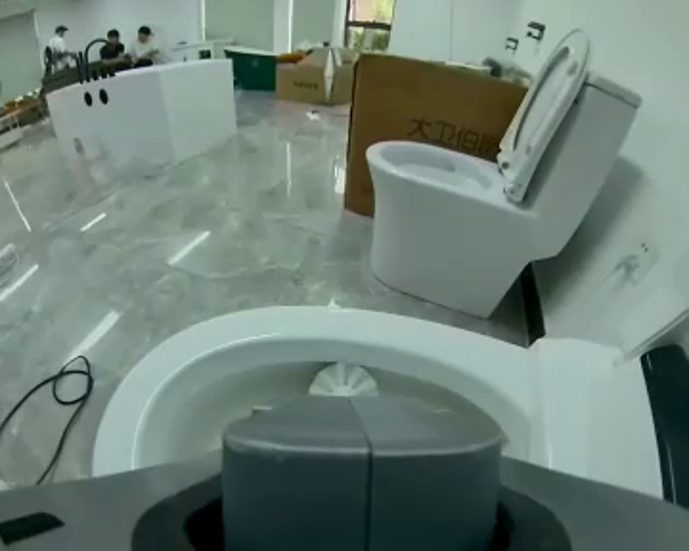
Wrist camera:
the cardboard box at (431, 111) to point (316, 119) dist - 199.1 centimeters
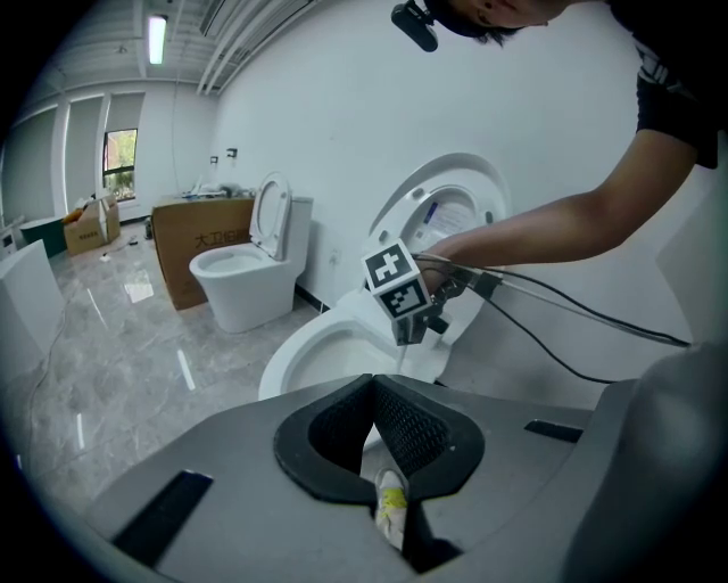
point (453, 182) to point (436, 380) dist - 89.0 centimeters
